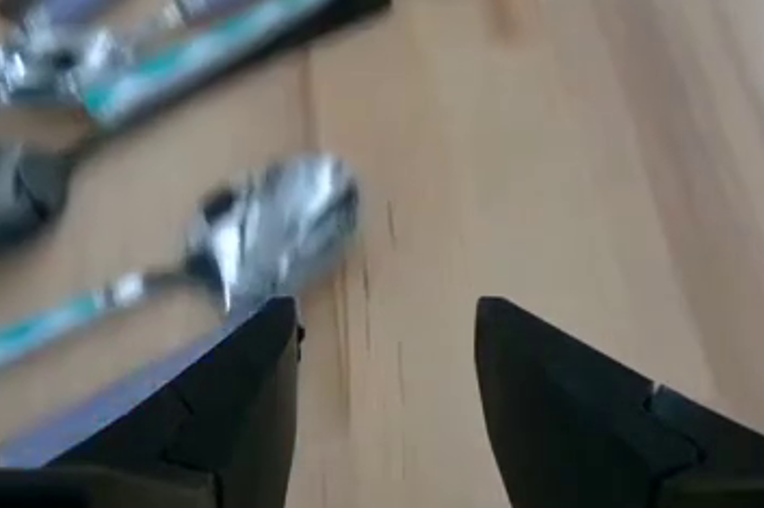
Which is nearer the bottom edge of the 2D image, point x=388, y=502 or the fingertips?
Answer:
point x=388, y=502
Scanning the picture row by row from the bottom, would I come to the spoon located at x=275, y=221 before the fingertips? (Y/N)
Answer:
N
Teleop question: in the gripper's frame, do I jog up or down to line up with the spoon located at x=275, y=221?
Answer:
down
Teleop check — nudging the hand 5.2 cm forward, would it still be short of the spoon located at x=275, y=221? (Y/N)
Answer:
Y
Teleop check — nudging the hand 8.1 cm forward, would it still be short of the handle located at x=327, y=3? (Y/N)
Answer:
Y
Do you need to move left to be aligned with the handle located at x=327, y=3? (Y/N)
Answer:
Y
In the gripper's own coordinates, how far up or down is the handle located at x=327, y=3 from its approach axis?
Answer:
3.3 cm up
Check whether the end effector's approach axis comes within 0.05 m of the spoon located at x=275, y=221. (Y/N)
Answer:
Y
